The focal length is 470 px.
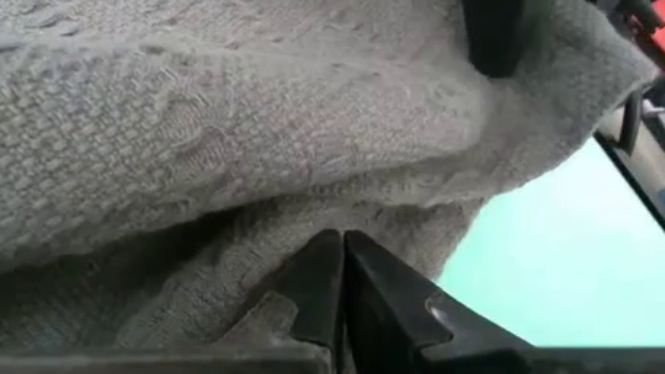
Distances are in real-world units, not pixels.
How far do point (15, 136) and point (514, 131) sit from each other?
0.112 metres

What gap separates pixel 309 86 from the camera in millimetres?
105

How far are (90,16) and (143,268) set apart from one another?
0.056 meters

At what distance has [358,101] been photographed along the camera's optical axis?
0.110m

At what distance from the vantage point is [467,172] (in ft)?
0.421

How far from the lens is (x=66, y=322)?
8.7cm

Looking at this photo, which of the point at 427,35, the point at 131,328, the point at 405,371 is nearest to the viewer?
the point at 405,371

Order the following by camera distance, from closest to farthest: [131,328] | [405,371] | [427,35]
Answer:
[405,371]
[131,328]
[427,35]

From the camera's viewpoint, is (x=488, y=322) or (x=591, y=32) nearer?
(x=488, y=322)

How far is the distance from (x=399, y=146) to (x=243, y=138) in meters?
0.038

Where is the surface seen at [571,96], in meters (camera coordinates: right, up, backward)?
(0.059, 0.023, -0.120)

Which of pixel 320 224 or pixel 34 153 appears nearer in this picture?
pixel 34 153

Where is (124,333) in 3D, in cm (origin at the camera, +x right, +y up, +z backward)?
(-4.1, -2.9, -9.1)

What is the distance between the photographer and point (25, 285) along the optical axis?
0.083 m

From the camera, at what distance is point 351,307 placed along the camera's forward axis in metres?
0.093

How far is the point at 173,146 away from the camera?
0.085 m

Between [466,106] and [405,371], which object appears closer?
[405,371]

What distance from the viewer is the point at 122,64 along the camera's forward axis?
8.2 cm

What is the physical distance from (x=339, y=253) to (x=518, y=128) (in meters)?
0.064

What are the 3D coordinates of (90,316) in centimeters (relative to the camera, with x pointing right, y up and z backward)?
(-4.7, -2.5, -8.9)

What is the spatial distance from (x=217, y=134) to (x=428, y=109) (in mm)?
54

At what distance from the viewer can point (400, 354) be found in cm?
6.7
